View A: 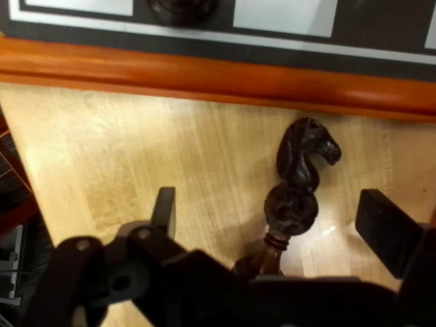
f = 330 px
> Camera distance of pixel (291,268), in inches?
Seen from the camera, pixel (291,268) lies at a depth of 7.5 inches.
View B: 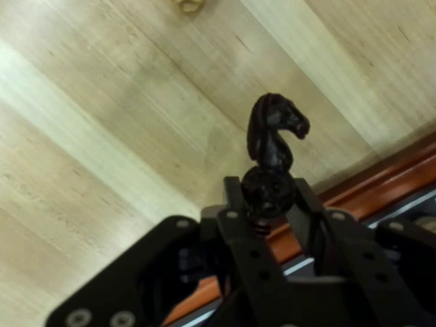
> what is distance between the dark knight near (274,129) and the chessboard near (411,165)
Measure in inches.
The 3D distance between the dark knight near (274,129) and the chessboard near (411,165) comes to 4.5 inches.
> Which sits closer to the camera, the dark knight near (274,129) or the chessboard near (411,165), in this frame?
Of the chessboard near (411,165) and the dark knight near (274,129), the one nearer the lens is the dark knight.
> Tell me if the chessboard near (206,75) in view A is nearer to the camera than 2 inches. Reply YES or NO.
NO.
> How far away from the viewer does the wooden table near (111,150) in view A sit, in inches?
The depth of the wooden table near (111,150) in view A is 6.4 inches.
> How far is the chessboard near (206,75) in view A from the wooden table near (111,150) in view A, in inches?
The vector from the chessboard near (206,75) in view A to the wooden table near (111,150) in view A has a length of 2.4 inches.
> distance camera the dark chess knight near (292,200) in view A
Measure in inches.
The dark chess knight near (292,200) in view A sits 6.0 inches from the camera.
